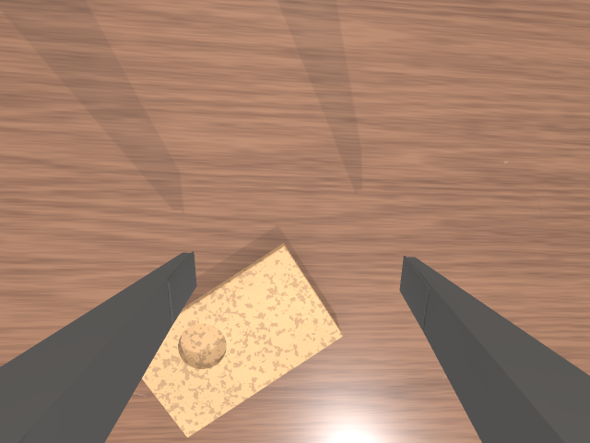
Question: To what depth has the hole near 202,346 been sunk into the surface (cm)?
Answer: 0.5

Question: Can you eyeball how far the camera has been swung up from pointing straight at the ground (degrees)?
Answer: 8

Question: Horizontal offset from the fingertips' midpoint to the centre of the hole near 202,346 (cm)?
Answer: 6.1

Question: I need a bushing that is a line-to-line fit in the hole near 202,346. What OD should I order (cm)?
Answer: 2.3

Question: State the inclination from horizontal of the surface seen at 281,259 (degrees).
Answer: 0

